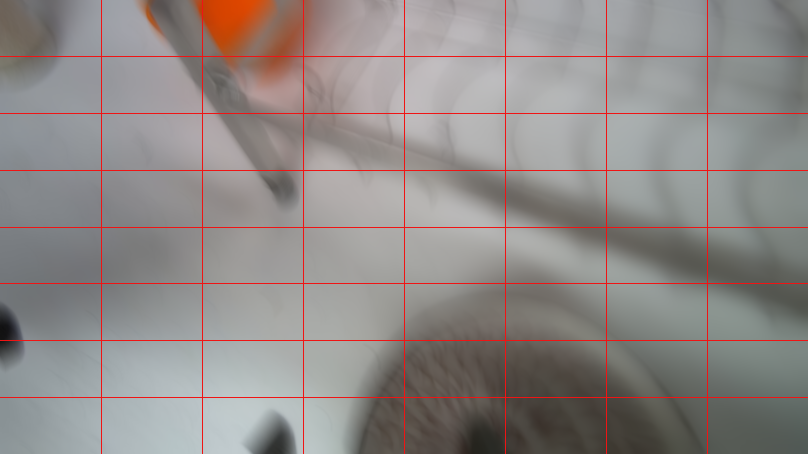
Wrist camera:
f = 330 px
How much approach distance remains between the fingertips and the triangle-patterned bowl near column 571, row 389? Still 3.8 cm.
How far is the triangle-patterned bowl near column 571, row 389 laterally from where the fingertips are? Probably 8.4 cm to the right.
